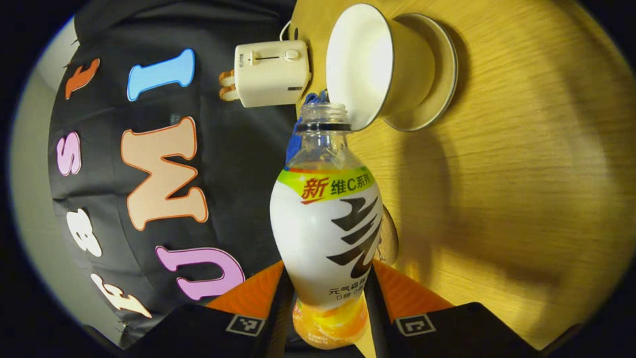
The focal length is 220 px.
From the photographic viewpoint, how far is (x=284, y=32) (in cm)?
62.8

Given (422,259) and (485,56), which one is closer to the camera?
(485,56)

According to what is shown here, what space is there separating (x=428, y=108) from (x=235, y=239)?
26.87 inches

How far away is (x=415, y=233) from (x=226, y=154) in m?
0.626

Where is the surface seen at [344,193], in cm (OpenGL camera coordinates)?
(1.1, -0.7, -9.0)

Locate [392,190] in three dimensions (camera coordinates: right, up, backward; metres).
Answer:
(0.072, -0.013, -0.200)

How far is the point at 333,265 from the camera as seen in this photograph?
9.2cm

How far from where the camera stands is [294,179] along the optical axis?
3.75 inches

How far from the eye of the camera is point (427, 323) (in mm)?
59

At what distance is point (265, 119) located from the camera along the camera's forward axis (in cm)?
68.2

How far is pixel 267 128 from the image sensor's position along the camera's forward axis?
0.685 metres

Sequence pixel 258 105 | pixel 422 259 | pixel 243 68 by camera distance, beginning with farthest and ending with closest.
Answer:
pixel 258 105
pixel 243 68
pixel 422 259

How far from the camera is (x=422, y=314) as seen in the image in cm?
6.6

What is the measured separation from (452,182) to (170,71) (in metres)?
0.896

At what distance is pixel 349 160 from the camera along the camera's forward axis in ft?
0.323

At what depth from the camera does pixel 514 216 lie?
3.15 inches

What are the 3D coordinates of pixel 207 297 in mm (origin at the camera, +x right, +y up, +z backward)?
(-417, -499, -619)

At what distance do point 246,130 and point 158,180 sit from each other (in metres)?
0.357

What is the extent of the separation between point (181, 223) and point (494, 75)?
31.12 inches

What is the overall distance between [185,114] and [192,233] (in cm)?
44.9

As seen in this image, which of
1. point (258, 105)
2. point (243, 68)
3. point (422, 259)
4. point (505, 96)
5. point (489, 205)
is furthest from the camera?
point (258, 105)

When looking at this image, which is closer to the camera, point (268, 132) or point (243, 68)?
point (243, 68)

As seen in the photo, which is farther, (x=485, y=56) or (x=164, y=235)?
(x=164, y=235)
